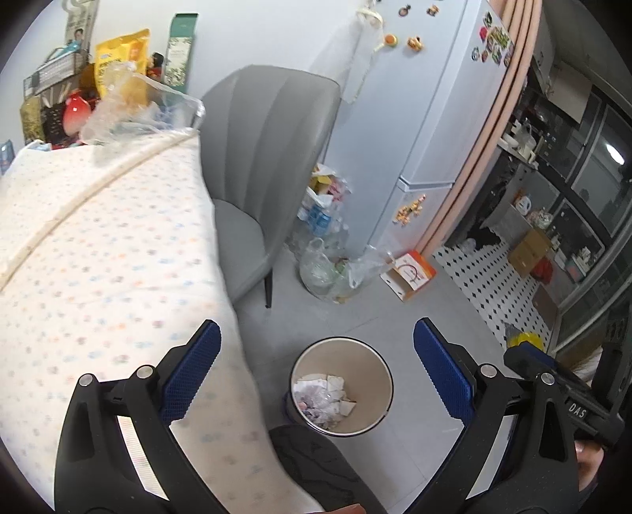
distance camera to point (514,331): 124.4 cm
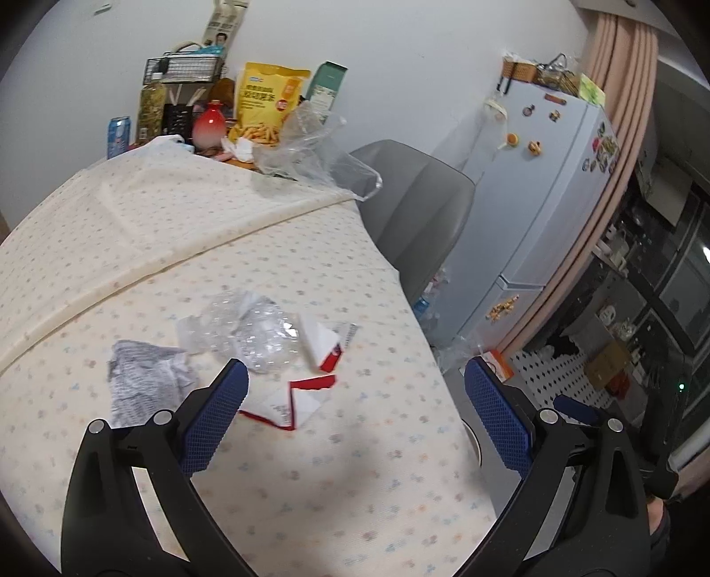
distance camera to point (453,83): 89.7 cm
